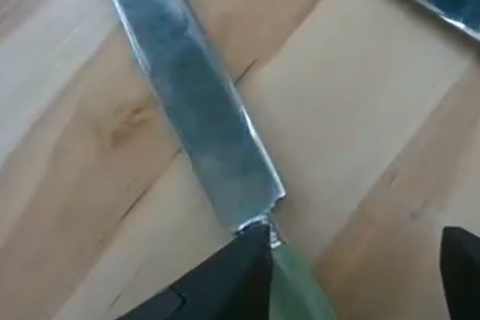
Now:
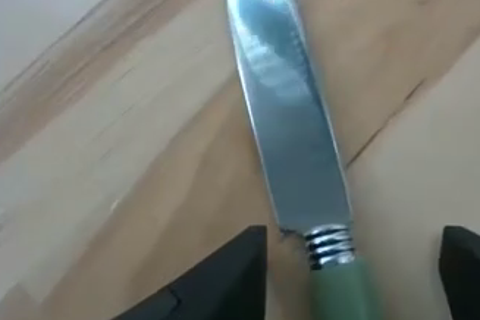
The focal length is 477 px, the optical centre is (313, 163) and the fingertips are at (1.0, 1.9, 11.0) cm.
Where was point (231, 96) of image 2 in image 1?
[79, 88]
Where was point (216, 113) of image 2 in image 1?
[67, 105]
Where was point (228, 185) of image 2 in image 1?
[77, 173]
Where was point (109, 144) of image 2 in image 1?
out of view
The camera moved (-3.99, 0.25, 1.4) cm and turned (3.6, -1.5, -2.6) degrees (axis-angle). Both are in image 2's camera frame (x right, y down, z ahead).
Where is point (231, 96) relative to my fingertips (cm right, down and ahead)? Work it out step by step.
Same point in image 1: (79, 88)
Lens distortion: small
With the camera's turn undone = (79, 88) rotated by (-3.6, 1.5, 2.6) degrees = (99, 109)
Parallax in x = 99 - 231 = -132 px
Pixels from centre = 99 - 313 = -214 px
Depth = (focal length * move right - pixels from centre * move ahead) / parallax = (477 * (-3.99) - (-214) * 1.4) / (-132) = (-1903.23 - (-299.6)) / (-132) = -1603.63 / (-132) = 12.1 cm
Right of the camera = (x - centre x) * depth / focal length = (231 - 313) * 12.1 / 477 = -2.1 cm
Down from the camera = (y - centre y) * depth / focal length = (96 - 163) * 12.1 / 477 = -1.7 cm
From the fingertips = (right, down, depth) - fingertips = (-2.1, -1.7, 12.1) - (1.0, 1.9, 11.0) = (-3.1, -3.6, 1.1) cm
Is that point where the fingertips would close? no
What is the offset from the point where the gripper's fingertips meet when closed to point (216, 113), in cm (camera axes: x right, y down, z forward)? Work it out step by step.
Same point in image 1: (67, 105)
Lens distortion: small
With the camera's turn undone = (67, 105) rotated by (-3.6, 1.5, 2.6) degrees = (86, 125)
Parallax in x = 86 - 216 = -130 px
Pixels from centre = 86 - 313 = -227 px
Depth = (focal length * move right - pixels from centre * move ahead) / parallax = (477 * (-3.99) - (-227) * 1.4) / (-130) = (-1903.23 - (-317.8)) / (-130) = -1585.43 / (-130) = 12.2 cm
Right of the camera = (x - centre x) * depth / focal length = (216 - 313) * 12.2 / 477 = -2.5 cm
Down from the camera = (y - centre y) * depth / focal length = (113 - 163) * 12.2 / 477 = -1.3 cm
From the fingertips = (right, down, depth) - fingertips = (-2.5, -1.3, 12.2) - (1.0, 1.9, 11.0) = (-3.5, -3.2, 1.2) cm
Is that point where the fingertips would close? no
